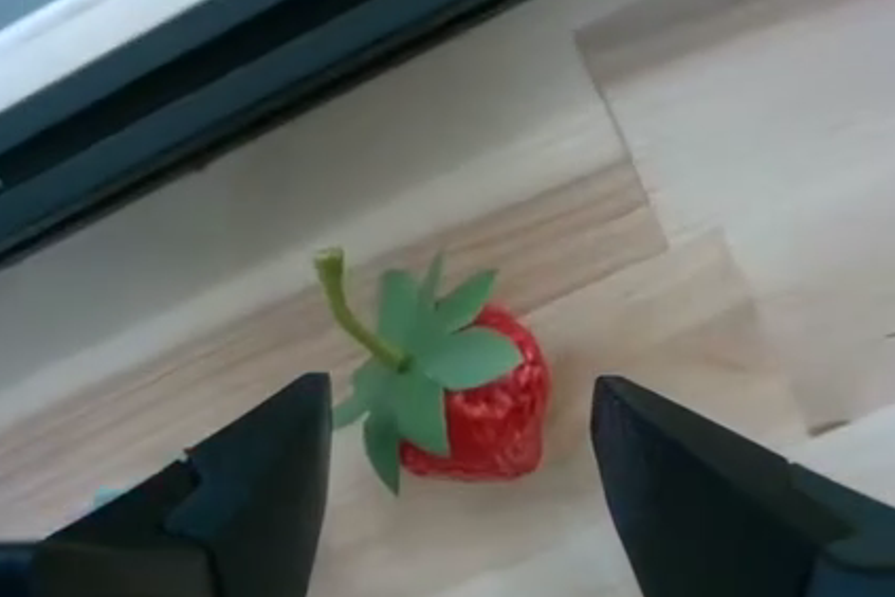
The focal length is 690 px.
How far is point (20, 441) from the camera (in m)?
0.150
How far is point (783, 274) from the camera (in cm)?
13.2
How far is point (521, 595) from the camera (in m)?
0.141
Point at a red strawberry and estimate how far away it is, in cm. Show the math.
Position in the image: (496, 413)
Edges: (456, 476), (536, 341)
Size in pixels = √((536 - 456)² + (476 - 341)²) = 157 px
Physical size ≈ 2.9 cm
Distance = focal length × physical size / size in pixels = 690 × 2.9 / 157 = 12.7 cm
